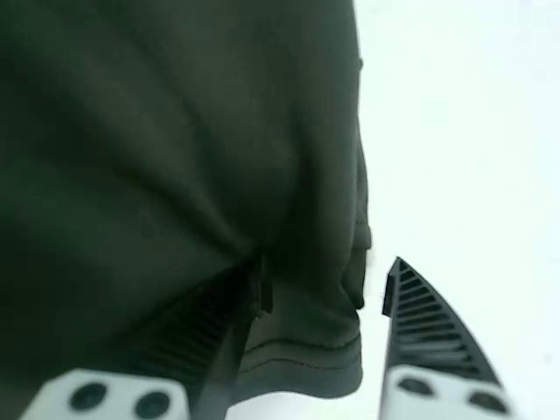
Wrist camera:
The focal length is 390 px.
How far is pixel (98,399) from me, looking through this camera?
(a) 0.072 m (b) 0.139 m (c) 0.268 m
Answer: a
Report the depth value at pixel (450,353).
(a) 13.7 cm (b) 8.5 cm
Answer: b
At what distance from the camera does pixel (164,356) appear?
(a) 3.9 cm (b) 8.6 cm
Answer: b
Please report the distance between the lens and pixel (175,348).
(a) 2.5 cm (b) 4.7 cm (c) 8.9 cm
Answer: c
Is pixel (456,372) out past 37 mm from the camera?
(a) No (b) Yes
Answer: b
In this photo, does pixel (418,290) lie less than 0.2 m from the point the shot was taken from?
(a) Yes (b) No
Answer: a
